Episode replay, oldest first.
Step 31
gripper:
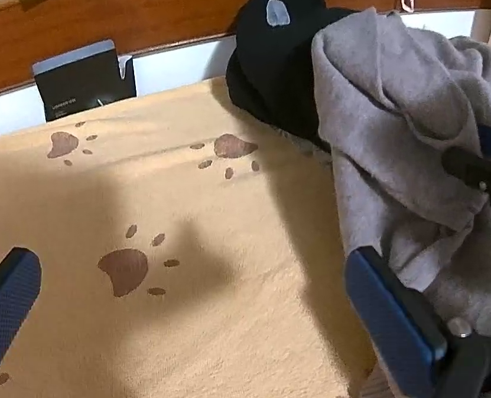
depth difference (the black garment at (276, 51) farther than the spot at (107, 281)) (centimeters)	7
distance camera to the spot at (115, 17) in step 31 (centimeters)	35
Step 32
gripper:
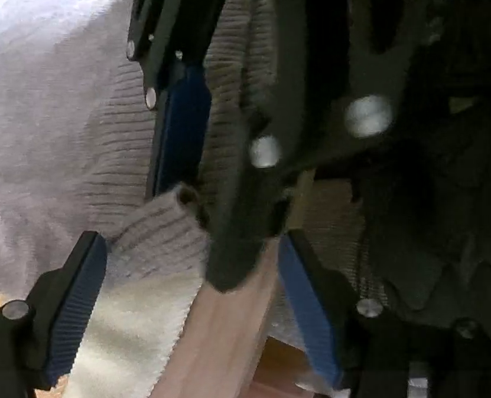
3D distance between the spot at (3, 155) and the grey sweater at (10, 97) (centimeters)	5
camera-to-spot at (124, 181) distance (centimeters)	16
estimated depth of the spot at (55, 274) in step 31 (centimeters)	25
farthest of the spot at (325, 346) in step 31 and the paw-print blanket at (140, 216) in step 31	paw-print blanket at (140, 216) in step 31
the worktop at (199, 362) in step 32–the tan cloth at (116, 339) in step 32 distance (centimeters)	4
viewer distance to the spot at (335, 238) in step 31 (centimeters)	28
